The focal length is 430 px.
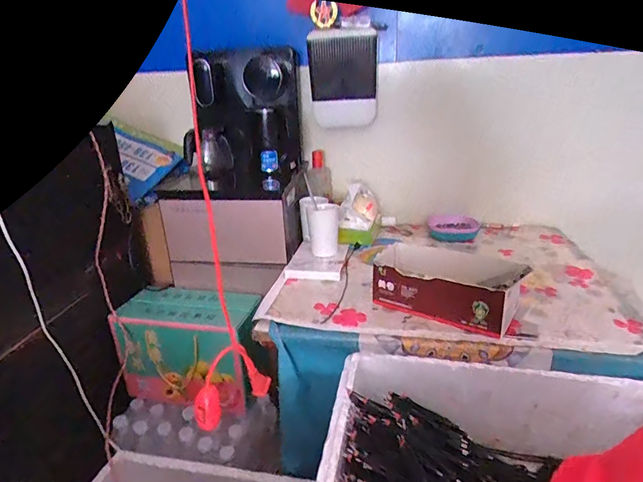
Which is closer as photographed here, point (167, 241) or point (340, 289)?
point (340, 289)

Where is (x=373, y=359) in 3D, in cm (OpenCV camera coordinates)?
(9.2, 21.1, 77.1)

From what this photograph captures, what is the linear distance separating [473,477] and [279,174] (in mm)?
766

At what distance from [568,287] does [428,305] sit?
327 mm

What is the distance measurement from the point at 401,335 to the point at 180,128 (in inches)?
32.11

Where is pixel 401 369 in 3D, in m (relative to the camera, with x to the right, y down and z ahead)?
(0.140, 0.227, 0.765)

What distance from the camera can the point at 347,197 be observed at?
1.116 meters

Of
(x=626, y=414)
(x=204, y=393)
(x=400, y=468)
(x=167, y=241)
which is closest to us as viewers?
(x=204, y=393)

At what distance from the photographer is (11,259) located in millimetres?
733

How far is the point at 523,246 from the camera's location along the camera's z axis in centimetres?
109.9

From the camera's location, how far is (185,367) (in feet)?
3.281

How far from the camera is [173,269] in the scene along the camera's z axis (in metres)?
1.110

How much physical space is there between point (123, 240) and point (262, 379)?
25.09 inches

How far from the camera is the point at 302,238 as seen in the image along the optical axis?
1134 millimetres

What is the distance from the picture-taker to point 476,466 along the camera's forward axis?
590mm

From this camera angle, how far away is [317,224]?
3.454 ft

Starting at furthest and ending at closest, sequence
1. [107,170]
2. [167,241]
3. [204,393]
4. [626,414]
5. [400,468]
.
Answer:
1. [167,241]
2. [107,170]
3. [626,414]
4. [400,468]
5. [204,393]

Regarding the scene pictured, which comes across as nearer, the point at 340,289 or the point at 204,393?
the point at 204,393

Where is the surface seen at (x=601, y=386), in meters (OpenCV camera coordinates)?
(0.449, 0.234, 0.697)

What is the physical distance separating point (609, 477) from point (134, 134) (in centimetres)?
129.1

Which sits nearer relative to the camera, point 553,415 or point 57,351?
point 553,415

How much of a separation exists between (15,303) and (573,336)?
963 mm

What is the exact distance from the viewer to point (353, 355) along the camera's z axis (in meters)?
0.774
